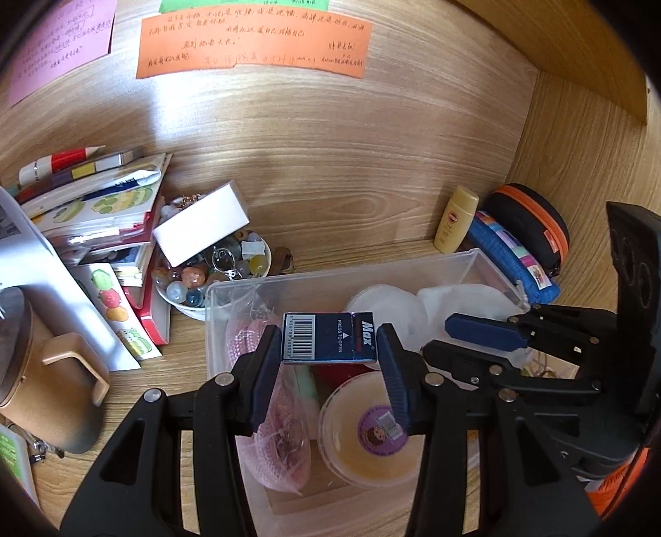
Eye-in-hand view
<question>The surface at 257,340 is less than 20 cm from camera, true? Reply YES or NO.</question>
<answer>YES</answer>
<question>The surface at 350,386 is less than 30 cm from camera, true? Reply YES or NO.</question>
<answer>YES</answer>
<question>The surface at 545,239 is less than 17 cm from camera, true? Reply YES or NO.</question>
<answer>NO</answer>
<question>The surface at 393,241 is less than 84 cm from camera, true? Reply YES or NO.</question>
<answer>YES</answer>
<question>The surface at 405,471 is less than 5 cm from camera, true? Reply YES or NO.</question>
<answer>NO</answer>
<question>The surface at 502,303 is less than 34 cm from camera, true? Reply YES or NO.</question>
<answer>YES</answer>
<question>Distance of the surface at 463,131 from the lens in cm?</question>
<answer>27.3</answer>
